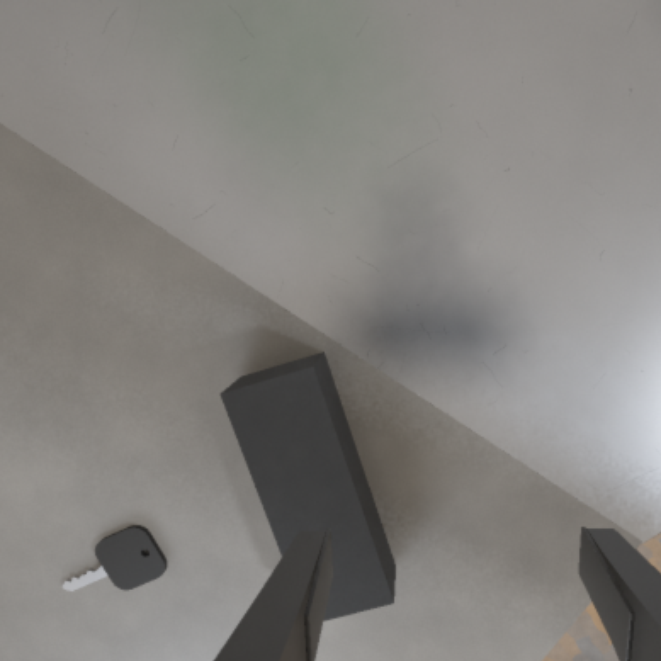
**Question:** Which way to the key from the tool tip, left or right?
**Answer:** Left

**Question:** Along the gripper's forward direction, how far do the fingertips have left to the key? Roughly is fine.
**Answer:** 11 centimetres

**Question:** Distance from the jaw tips to the block along the approach axis? Roughly is fine.
**Answer:** 9 centimetres

**Question:** What horizontal-and-vertical displacement aligns the gripper with the surface at (320, 26)? Roughly is fine.
**Answer:** Left by 4 centimetres; up by 14 centimetres

**Question:** From the camera, how far is the surface at (320, 26)? Roughly is fine.
**Answer:** 22 centimetres

